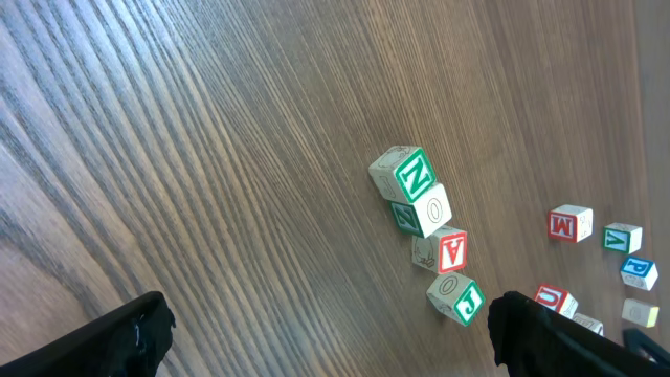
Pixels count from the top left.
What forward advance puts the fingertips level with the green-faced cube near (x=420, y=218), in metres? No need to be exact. Approximately 0.13m.
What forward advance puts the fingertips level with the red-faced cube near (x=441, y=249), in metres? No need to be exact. Approximately 0.14m.
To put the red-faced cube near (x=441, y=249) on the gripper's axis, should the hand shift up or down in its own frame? Down.
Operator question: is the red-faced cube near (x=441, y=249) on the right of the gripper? Yes.
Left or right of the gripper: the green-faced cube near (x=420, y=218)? Right.
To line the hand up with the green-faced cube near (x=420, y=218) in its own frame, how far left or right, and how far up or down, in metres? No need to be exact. Right 0.06m; down 0.05m.
